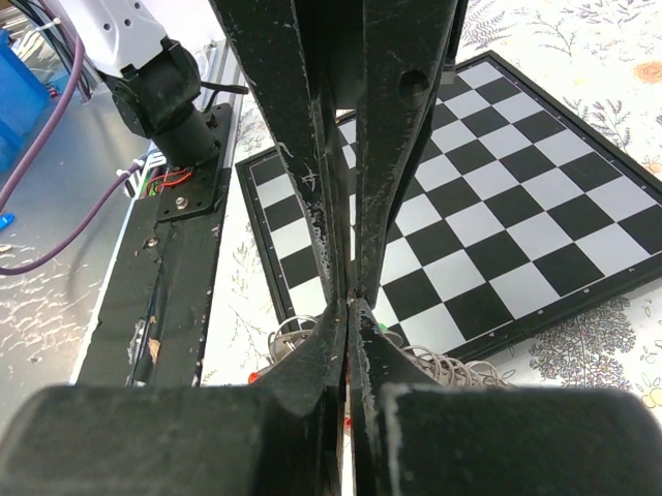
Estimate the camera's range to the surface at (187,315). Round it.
42 centimeters

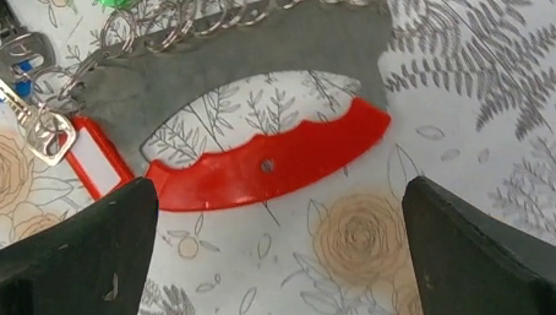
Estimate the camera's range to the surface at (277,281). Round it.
24 centimeters

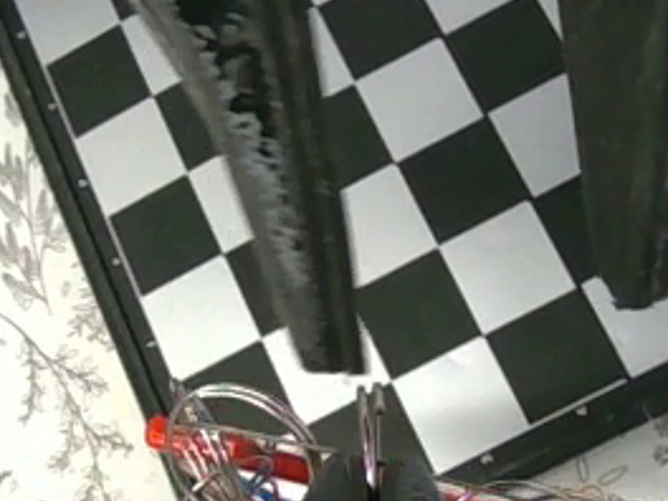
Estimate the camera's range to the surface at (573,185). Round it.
38 centimeters

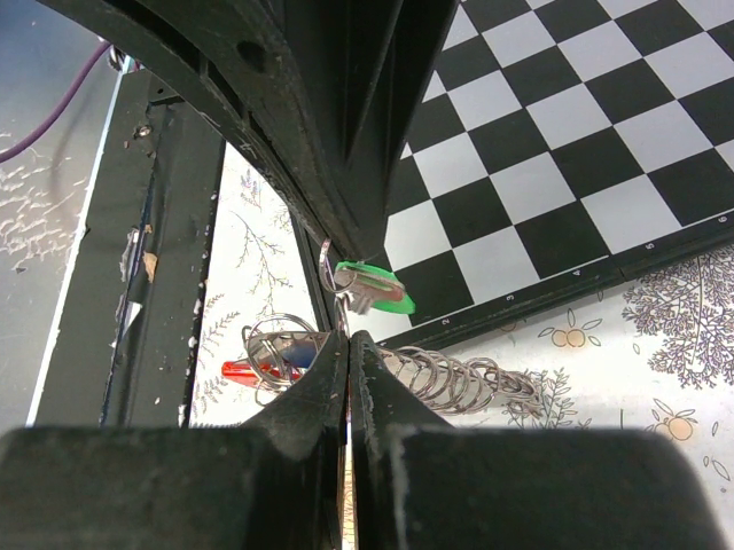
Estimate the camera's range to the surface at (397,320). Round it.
27 centimeters

